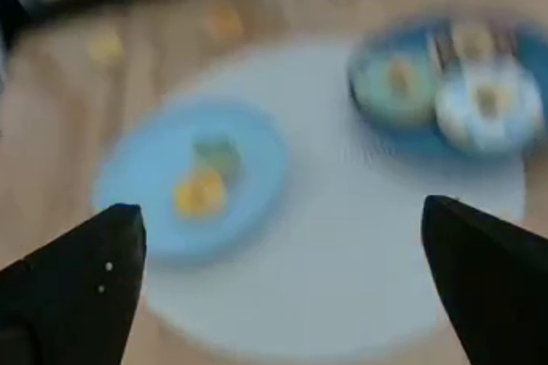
Question: If the tiny green donut at pixel (394, 76) got shoved away from the tiny yellow donut at pixel (197, 195), would it move to the right from the camera's view?
Answer: yes

Question: Would the tiny green donut at pixel (394, 76) have to move rightward in the picture to reach its centre?
Answer: no

Question: Is the part of the light blue plate at pixel (148, 162) lost if only the right half of the frame is kept?
Answer: yes

Question: If the gripper ignored the item closer to the image's bottom edge, which of the tiny green donut at pixel (394, 76) or the tiny yellow donut at pixel (197, 195) would it pick?
Answer: the tiny green donut

